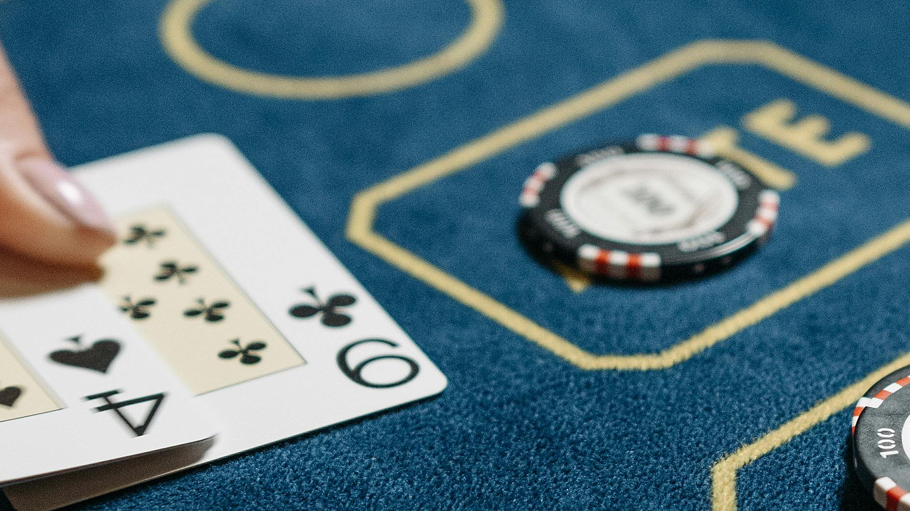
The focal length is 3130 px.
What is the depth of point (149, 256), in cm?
45.0
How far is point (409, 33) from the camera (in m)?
0.509
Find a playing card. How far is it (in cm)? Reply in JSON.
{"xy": [235, 309], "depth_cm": 44.2}
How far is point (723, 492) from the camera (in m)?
0.414
